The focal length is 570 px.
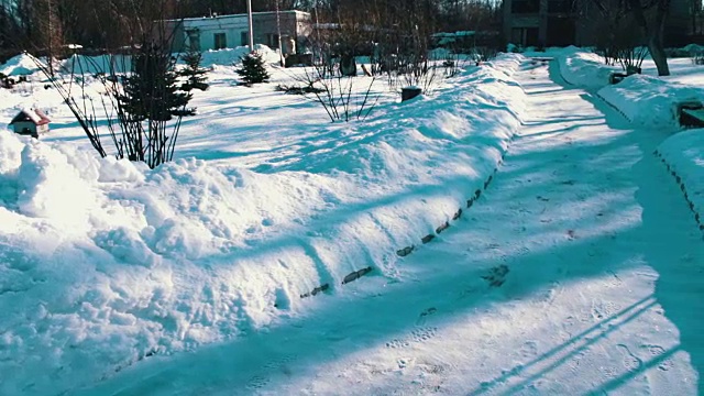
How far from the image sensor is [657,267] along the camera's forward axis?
4055 mm

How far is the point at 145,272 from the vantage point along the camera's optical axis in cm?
323

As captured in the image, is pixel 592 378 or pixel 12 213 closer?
pixel 592 378

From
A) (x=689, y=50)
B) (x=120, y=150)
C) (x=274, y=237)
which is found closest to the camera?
(x=274, y=237)

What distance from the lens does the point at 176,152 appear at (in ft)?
27.8

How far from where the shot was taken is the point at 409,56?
17734 mm

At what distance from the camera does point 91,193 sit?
381 centimetres

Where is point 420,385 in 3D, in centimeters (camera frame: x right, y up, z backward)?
(33, -90, -273)

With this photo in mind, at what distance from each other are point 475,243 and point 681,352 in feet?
6.14

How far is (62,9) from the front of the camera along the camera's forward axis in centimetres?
1079

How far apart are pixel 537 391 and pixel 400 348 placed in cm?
74

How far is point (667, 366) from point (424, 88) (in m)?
13.0

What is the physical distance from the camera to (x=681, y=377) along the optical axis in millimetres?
2736

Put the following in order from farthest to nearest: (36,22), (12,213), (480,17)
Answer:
(480,17) > (36,22) > (12,213)

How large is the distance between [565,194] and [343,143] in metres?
3.33

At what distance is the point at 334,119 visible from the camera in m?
11.7

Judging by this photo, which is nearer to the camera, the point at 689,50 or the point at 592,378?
the point at 592,378

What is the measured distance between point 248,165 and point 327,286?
153 inches

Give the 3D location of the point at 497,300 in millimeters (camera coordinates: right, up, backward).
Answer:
(936, -660, -3631)

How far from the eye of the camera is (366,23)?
60.3ft

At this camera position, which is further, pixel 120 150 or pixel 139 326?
pixel 120 150

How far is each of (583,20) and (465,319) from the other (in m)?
50.0

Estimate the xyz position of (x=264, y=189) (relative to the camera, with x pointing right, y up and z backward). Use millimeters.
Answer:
(-707, 67, -4574)
